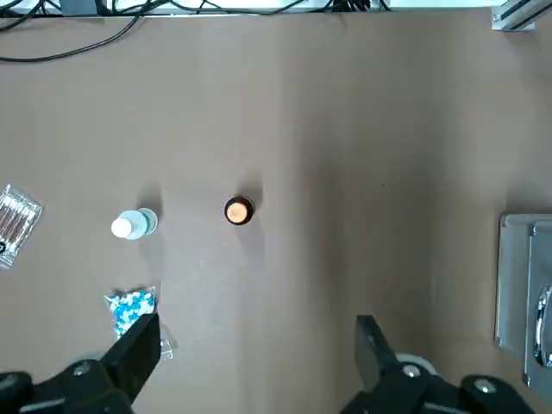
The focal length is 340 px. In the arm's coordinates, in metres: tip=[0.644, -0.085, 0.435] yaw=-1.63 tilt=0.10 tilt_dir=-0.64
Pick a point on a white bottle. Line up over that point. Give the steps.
White bottle: at (139, 223)
Spot straight below the gripper: (263, 230)
Gap right in the image ≈ -0.190 m
Gap up in the image ≈ 0.018 m
Image right, in the arm's axes = (cos(yaw), sin(yaw)) = (cos(-1.63), sin(-1.63)) = (-0.059, -0.998)
Image up, in the arm's axes = (-sin(yaw), cos(yaw)) = (0.998, -0.059)
Move = gap right · image right + gap up · image up = -0.190 · (-0.059, -0.998) + 0.018 · (0.998, -0.059) = (0.029, 0.189) m
Goal = tip + move = (0.644, -0.085) + (0.029, 0.189) = (0.673, 0.104) m
Distance to move = √(0.029² + 0.189²) = 0.191 m
Lined up already (within 0.02 m)? 0.191 ≥ 0.02, so no
